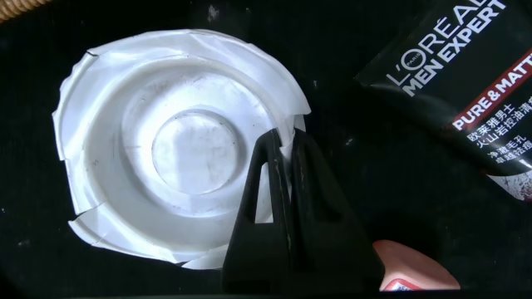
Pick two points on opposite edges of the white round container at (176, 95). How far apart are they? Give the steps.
Physical span ≈ 10.0 cm
Edge pixels: (147, 257), (201, 31)
Apparent span = √((201 − 147)² + (257 − 31)²) = 232 px
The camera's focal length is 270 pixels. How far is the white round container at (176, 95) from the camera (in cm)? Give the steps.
Depth = focal length × physical span ÷ apparent span = 270 × 10.0 ÷ 232 = 11.6 cm
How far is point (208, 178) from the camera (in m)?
0.122
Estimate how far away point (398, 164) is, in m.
0.148
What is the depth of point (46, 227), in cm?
14.0
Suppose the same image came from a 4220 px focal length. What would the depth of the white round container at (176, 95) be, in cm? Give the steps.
Depth = focal length × physical span ÷ apparent span = 4220 × 10.0 ÷ 232 = 181.9 cm
